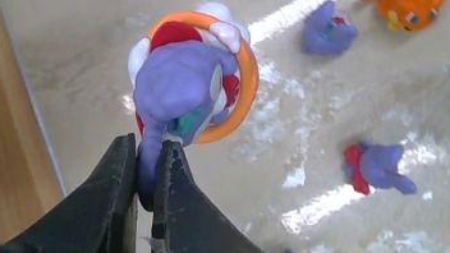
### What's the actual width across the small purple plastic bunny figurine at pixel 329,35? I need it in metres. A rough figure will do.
0.05 metres

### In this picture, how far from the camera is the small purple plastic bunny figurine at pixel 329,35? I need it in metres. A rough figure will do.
0.40 metres

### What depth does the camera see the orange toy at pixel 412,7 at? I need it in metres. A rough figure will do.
0.40 metres

